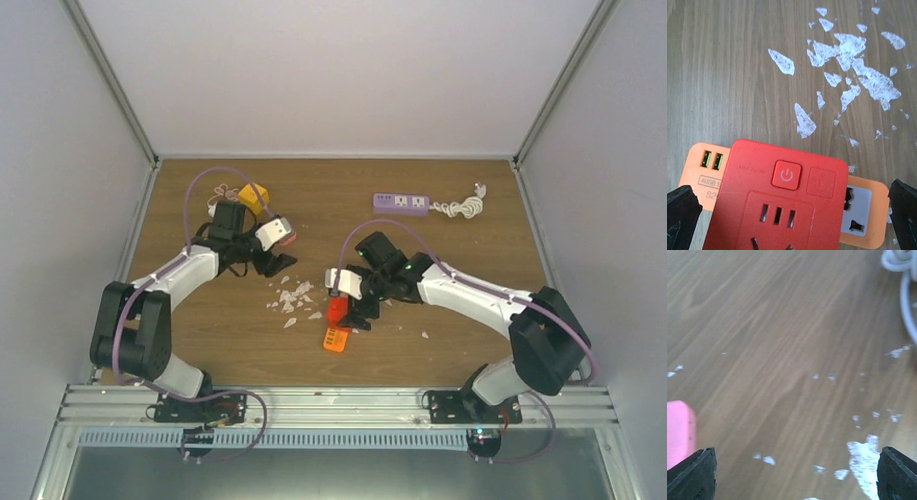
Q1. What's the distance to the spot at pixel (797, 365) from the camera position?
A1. 227 mm

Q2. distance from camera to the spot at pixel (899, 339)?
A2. 238 mm

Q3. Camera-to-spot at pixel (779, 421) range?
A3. 205 mm

